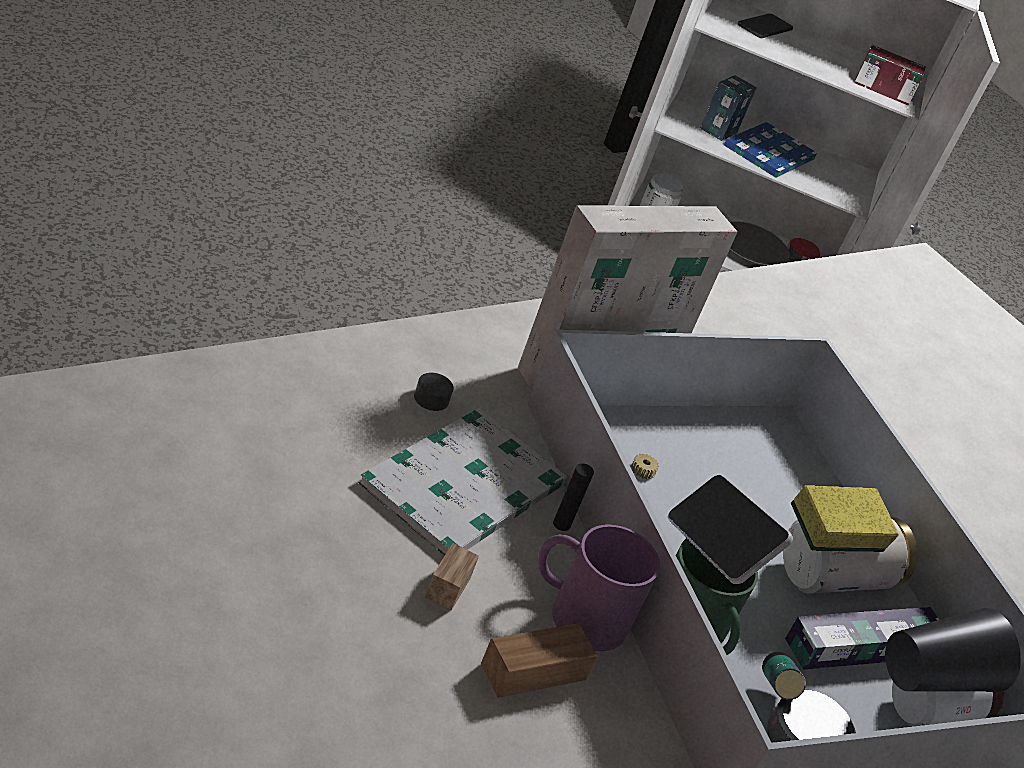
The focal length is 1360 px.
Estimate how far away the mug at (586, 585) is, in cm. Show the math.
Physical span: about 11.4 cm
Edges: (567, 624), (616, 526)
Span in pixels = sqrt((616 - 567)^2 + (624 - 526)^2) = 110 px
Depth = focal length * physical span / span in pixels = 1360 * 11.4 / 110 = 140.9 cm
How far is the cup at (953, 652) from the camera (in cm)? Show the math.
Physical span: about 7.5 cm
Edges: (953, 616), (953, 691)
Span in pixels = 691 - 616 = 75 px
Depth = focal length * physical span / span in pixels = 1360 * 7.5 / 75 = 136.0 cm
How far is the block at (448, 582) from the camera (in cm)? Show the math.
Physical span: about 6.3 cm
Edges: (438, 603), (465, 549)
Span in pixels = sqrt((465 - 438)^2 + (603 - 549)^2) = 60 px
Depth = focal length * physical span / span in pixels = 1360 * 6.3 / 60 = 142.8 cm
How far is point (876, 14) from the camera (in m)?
3.209
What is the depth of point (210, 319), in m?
2.669
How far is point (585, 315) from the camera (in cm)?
166.9
